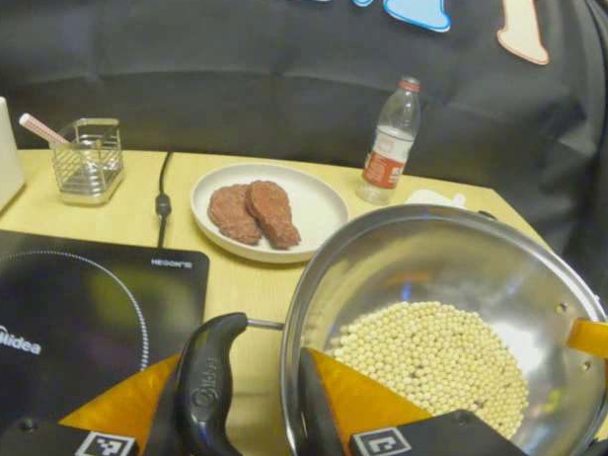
What's farther from the viewpoint: the spot at pixel column 307, row 357 or the spot at pixel column 286, row 265?
The spot at pixel column 286, row 265
I'd like the distance from the camera to the spot at pixel column 246, row 208.
About 40.9 cm
How far into the scene is the spot at pixel column 402, row 264, counting from the camera?
About 24.4 cm
